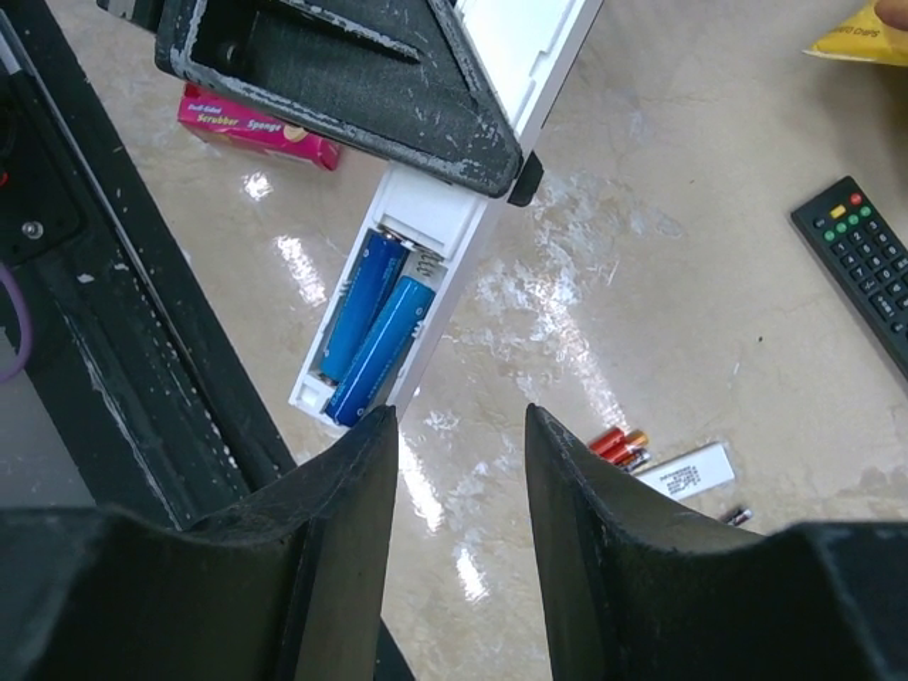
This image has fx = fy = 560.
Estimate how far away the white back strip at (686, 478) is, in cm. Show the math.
True size ≈ 3.0 cm
Endpoints: (678, 457), (693, 495)
Apparent size = √((693 − 678)² + (495 − 457)²) = 41 px
Depth = focal length × true size / apparent size = 560 × 3.0 / 41 = 41.0 cm
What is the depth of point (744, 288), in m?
0.41
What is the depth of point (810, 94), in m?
0.40
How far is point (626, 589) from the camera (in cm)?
5.7
